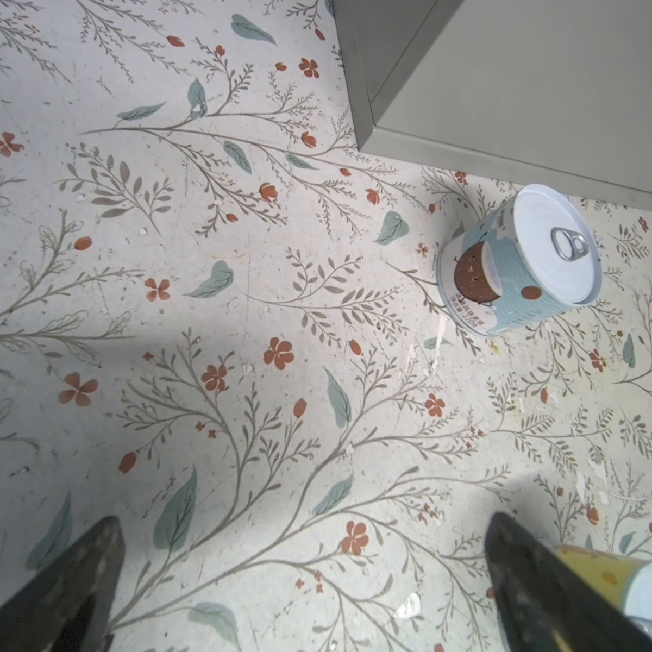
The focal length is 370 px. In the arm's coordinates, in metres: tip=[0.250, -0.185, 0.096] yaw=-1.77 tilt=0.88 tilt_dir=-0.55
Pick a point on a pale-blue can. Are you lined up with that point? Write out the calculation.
Pale-blue can: pixel (520, 259)
Going straight down, the gripper lands at: (229, 507)
Error right in the picture ≈ 0.142 m
Error up in the picture ≈ 0.115 m
Picture right, in the arm's axes = (cos(yaw), sin(yaw)) = (cos(-1.77), sin(-1.77)) = (-0.198, -0.980)
Picture up, in the arm's axes = (-sin(yaw), cos(yaw)) = (0.980, -0.198)
Move = error right * picture right + error up * picture up = 0.142 * (-0.198, -0.980) + 0.115 * (0.980, -0.198) = (0.085, -0.162) m
New position = tip + move = (0.250, -0.185) + (0.085, -0.162) = (0.335, -0.347) m
Distance to move = sqrt(0.085^2 + (-0.162)^2) = 0.183 m
Lined up (within 0.02 m)? 0.183 >= 0.02, so no
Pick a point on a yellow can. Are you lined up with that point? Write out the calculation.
Yellow can: pixel (627, 598)
Going straight down, the gripper lands at: (229, 507)
Error right in the picture ≈ 0.169 m
Error up in the picture ≈ -0.037 m
Picture right, in the arm's axes = (cos(yaw), sin(yaw)) = (cos(-1.77), sin(-1.77)) = (-0.198, -0.980)
Picture up, in the arm's axes = (-sin(yaw), cos(yaw)) = (0.980, -0.198)
Move = error right * picture right + error up * picture up = 0.169 * (-0.198, -0.980) + (-0.037) * (0.980, -0.198) = (-0.070, -0.158) m
New position = tip + move = (0.250, -0.185) + (-0.070, -0.158) = (0.180, -0.343) m
Distance to move = sqrt((-0.070)^2 + (-0.158)^2) = 0.173 m
Lined up (within 0.02 m)? 0.173 >= 0.02, so no
